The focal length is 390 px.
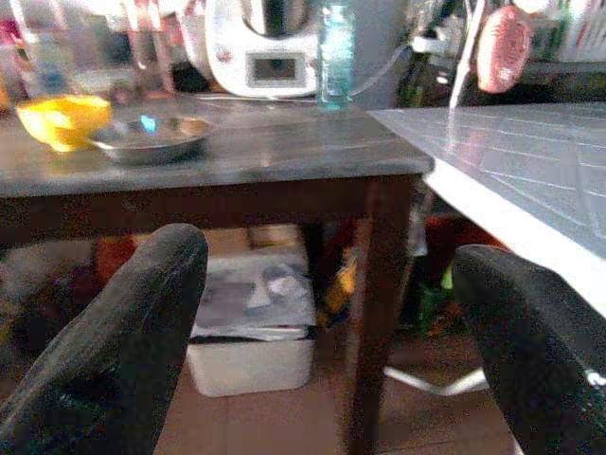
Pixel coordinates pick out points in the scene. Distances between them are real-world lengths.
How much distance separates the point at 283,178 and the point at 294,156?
0.152 ft

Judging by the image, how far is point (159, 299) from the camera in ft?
0.234

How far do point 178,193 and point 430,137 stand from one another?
0.384 meters

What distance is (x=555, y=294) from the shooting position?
7.1cm

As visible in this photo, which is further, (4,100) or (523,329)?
(4,100)

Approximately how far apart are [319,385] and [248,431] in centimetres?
22.2

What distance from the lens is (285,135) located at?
61.4 centimetres

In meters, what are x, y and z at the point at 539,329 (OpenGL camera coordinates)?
(0.041, -0.018, -0.068)

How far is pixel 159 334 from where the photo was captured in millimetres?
71

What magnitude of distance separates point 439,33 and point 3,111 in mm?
932

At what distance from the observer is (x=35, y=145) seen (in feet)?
1.872

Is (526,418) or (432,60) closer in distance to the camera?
(526,418)

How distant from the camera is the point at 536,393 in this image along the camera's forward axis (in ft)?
0.225

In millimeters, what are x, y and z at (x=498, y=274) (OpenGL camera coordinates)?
(40, -10, -82)

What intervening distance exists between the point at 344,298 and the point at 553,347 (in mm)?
1007

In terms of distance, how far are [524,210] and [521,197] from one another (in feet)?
0.110

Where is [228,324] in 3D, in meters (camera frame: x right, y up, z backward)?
(-0.183, -0.225, -0.889)

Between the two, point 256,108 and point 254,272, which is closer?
point 256,108

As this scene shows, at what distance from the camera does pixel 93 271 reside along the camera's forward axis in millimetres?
1101

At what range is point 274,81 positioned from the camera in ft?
2.671

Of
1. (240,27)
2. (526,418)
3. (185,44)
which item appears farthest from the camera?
(185,44)

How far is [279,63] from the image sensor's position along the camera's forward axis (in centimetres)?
82.4

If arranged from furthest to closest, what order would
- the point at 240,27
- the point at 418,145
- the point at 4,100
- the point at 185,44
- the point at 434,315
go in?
the point at 434,315 > the point at 185,44 > the point at 240,27 > the point at 4,100 > the point at 418,145
